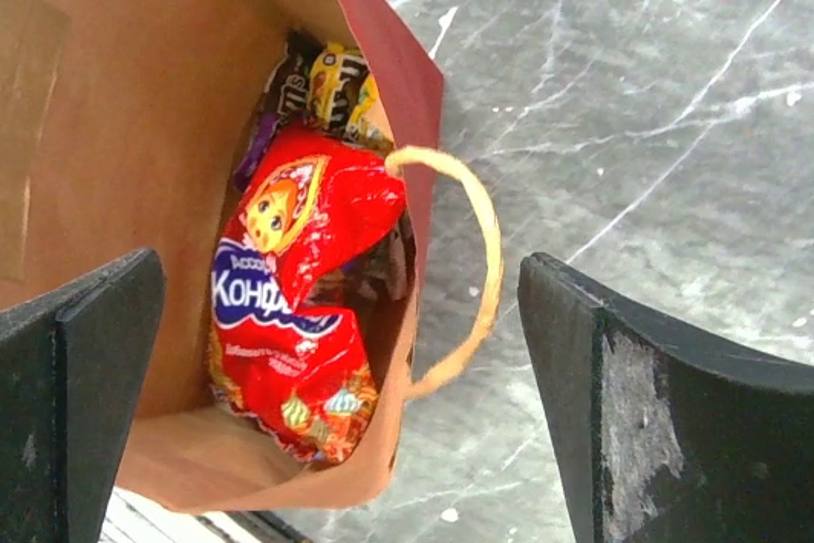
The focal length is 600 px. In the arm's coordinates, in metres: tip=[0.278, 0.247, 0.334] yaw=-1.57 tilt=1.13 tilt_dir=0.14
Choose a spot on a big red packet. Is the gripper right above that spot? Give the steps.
Big red packet: pixel (299, 269)
Going straight down, the gripper lands at: (478, 306)
Error right in the picture: about -0.076 m
Error up in the picture: about 0.013 m
Picture right, in the arm's axes = (cos(yaw), sin(yaw)) = (cos(-1.57), sin(-1.57)) = (0.001, -1.000)
Picture up, in the arm's axes = (-sin(yaw), cos(yaw)) = (1.000, 0.001)
Move = error right * picture right + error up * picture up = -0.076 * (0.001, -1.000) + 0.013 * (1.000, 0.001) = (0.013, 0.076) m
Goal = tip + move = (0.278, 0.247) + (0.013, 0.076) = (0.291, 0.323) m
Length of the move = sqrt(0.013^2 + 0.076^2) = 0.077 m
Lined up (within 0.02 m)? 0.077 >= 0.02, so no
